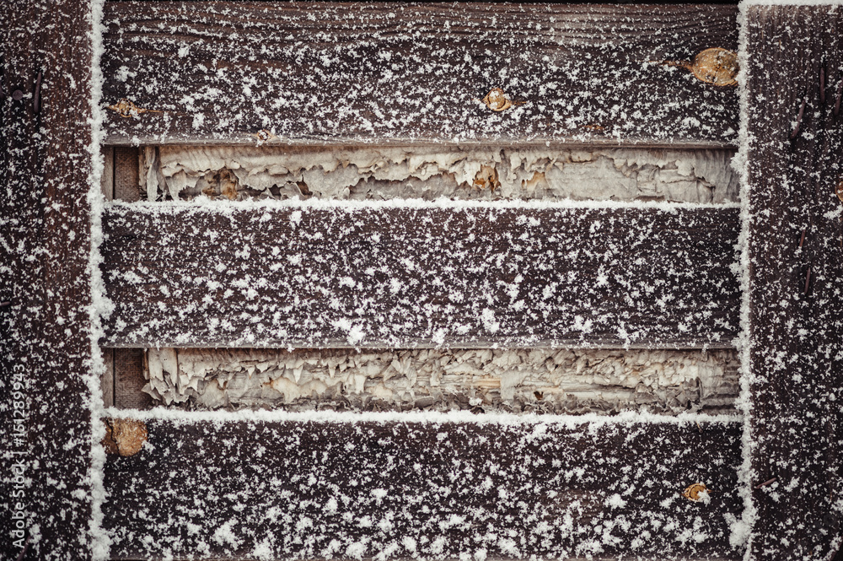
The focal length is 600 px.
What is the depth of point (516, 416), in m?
0.426
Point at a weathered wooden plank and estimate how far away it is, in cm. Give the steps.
Position in the image: (421, 277)
Opposite edges: (107, 272), (734, 277)
Size in the image = √((734 - 107)² + (277 - 272)²) = 627 px
Actual size ≈ 44.0 cm
Distance from the camera = focal length · actual size / size in the image = 600 · 44.0 / 627 = 42.1 cm
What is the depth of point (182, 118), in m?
0.421
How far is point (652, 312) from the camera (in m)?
0.419
